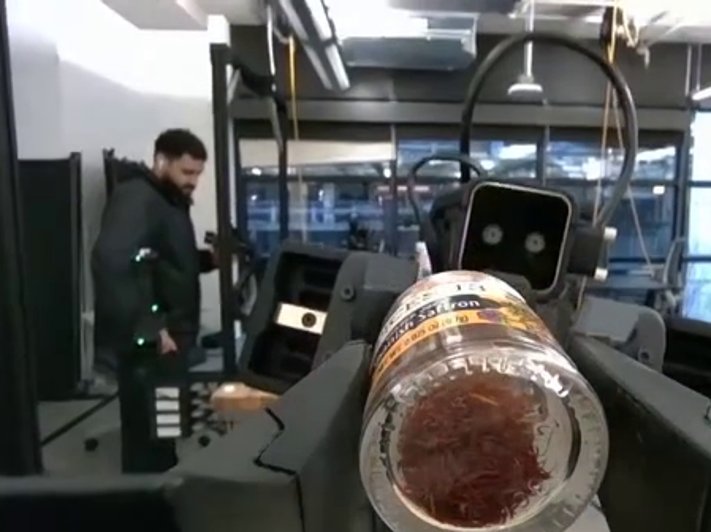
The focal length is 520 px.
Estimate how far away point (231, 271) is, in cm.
166.6
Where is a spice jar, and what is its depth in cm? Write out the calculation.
Pixel: (483, 456)
Edges: (368, 401), (606, 435)
Size in pixels = sqrt((606 - 368)^2 + (435 - 401)^2) = 240 px
Physical size ≈ 3.8 cm
Distance = focal length * physical size / size in pixels = 520 * 3.8 / 240 = 8.2 cm
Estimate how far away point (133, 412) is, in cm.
168.5
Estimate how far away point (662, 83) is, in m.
4.411
